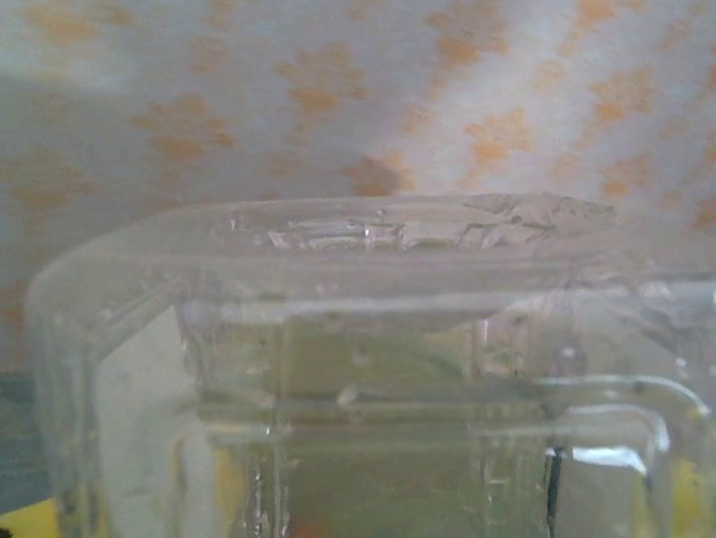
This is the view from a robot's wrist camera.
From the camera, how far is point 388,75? 35.6 cm.
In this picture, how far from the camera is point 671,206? 52.6 cm.
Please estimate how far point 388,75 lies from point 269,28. 8.0 cm.
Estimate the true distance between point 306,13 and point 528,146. 20.0 cm.
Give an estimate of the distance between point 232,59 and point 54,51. 9.1 cm.
